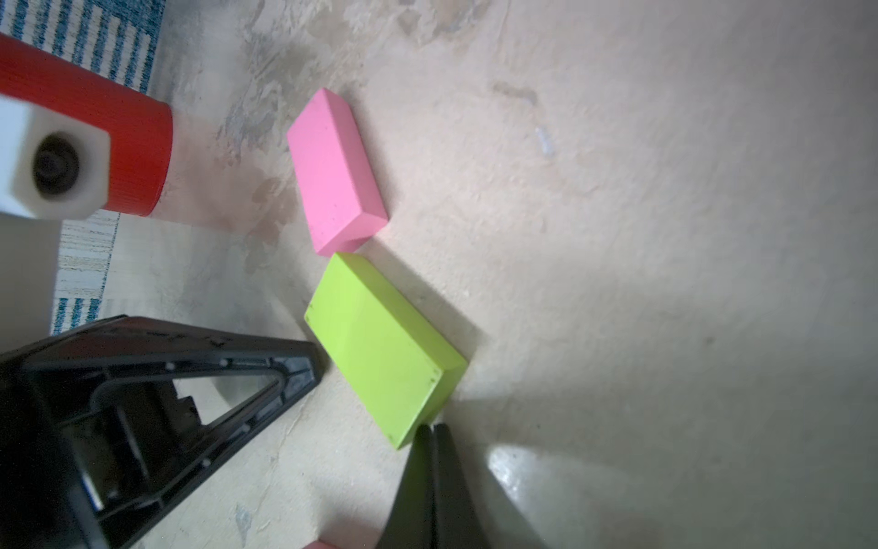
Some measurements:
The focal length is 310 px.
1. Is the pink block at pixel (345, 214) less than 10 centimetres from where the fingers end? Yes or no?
Yes.
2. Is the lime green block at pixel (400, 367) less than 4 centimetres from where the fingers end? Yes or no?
Yes.
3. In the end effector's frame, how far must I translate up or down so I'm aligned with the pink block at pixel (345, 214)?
Up by 5.5 centimetres.
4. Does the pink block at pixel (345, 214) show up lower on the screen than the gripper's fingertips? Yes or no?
No.
